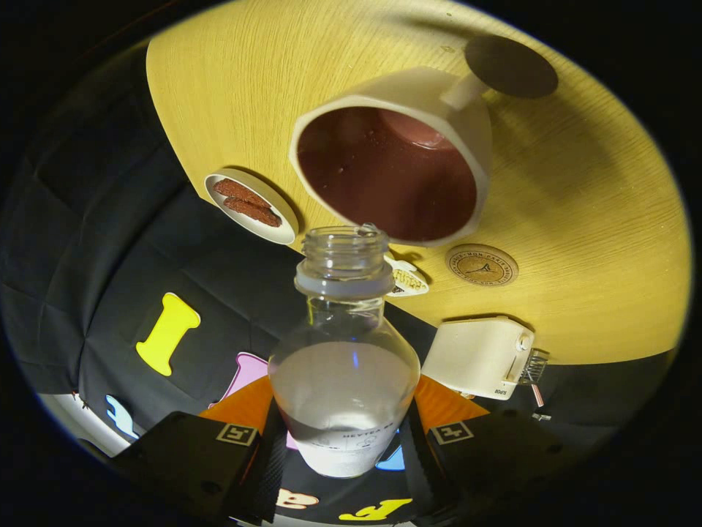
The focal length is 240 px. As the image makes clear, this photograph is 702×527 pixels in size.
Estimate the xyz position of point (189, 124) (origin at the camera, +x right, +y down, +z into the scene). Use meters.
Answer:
(-0.236, -0.242, 0.232)

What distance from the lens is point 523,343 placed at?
32.0 centimetres

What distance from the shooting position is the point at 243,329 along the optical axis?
610mm

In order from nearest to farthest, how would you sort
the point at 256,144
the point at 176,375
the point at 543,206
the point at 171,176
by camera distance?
the point at 543,206
the point at 256,144
the point at 176,375
the point at 171,176

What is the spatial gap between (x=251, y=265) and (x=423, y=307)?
49.9 centimetres

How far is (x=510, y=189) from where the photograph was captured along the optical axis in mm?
174

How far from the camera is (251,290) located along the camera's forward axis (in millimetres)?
648

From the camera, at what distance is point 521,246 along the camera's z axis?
0.23m

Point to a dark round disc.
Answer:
(511, 66)

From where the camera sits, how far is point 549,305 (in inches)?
11.51

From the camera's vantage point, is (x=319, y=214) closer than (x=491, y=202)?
No

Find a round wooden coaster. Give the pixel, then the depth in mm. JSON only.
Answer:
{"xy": [482, 264], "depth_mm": 292}

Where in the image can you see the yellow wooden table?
(589,220)

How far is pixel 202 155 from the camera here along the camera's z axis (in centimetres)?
31.2

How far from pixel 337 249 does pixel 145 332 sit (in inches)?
34.47

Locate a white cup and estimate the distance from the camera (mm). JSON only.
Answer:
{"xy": [411, 158], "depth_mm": 159}

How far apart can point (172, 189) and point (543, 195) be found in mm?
1049

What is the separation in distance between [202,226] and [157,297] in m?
0.32

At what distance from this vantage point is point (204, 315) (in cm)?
60.4

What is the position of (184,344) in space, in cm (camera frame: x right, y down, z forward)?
(-51.2, 27.9, 56.6)

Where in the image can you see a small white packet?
(407, 279)

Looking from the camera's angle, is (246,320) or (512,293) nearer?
(512,293)
